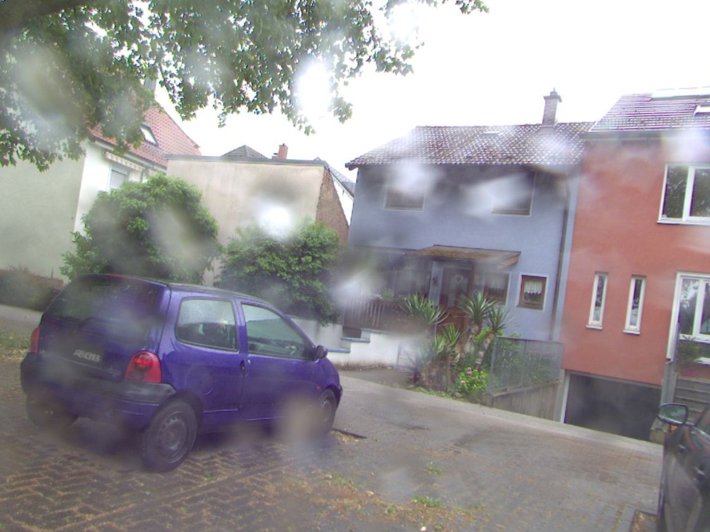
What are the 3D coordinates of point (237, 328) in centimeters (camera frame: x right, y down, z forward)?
(-104, 54, 527)

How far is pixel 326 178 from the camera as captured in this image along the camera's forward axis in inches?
855

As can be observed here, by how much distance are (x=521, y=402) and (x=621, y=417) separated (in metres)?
5.12

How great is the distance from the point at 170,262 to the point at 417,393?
31.6ft

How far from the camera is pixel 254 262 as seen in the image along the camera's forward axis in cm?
1786

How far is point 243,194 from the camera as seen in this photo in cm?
2258

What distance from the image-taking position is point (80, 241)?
2150 centimetres

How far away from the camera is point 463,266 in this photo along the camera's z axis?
1782 cm

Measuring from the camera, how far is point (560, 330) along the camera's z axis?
16.3m

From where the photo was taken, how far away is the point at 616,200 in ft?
52.8

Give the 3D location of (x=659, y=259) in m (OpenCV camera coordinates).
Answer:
(7.66, -0.14, 15.36)

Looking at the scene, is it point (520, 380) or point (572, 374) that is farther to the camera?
point (572, 374)

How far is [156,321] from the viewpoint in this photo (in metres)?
4.50

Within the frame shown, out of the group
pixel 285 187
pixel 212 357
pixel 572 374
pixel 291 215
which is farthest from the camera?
pixel 285 187

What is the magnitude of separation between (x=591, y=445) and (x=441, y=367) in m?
4.41

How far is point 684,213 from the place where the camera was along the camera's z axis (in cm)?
1529

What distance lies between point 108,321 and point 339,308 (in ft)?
48.8

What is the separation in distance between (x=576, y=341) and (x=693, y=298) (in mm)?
2898

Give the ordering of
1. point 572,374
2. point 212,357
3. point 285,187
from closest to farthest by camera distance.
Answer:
point 212,357
point 572,374
point 285,187

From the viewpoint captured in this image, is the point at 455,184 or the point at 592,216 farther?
the point at 455,184

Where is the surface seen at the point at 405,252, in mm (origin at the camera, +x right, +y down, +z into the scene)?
(1571, -411, 18869)

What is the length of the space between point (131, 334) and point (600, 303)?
1537cm

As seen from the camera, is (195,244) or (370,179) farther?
(370,179)
